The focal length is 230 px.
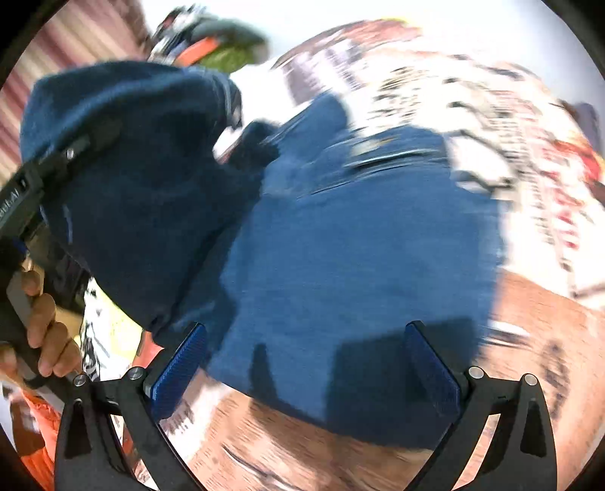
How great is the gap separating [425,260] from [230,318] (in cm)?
16.7

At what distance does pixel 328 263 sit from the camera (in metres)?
0.180

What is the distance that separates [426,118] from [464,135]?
0.048m

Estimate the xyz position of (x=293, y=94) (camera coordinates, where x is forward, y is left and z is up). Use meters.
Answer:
(0.383, 0.022, 0.319)

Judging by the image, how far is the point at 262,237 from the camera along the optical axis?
0.220m

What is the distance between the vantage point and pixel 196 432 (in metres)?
0.160

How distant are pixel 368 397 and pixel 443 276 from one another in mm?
94

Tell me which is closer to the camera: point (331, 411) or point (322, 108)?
point (331, 411)

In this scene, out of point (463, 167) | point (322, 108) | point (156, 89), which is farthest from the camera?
point (322, 108)

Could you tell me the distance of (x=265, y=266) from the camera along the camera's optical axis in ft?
0.671

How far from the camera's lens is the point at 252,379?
0.164m

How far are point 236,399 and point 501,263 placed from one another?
240mm

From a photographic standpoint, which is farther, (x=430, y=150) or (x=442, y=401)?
(x=430, y=150)

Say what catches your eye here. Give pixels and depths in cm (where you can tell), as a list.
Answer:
- metal button [382, 155]: 16.9 cm
- bed [529, 320]

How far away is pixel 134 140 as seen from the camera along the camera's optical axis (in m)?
0.133

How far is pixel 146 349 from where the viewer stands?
0.850ft

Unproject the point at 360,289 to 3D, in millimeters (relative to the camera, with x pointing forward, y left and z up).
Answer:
(160, -39, -25)

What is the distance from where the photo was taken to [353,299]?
16.0 centimetres
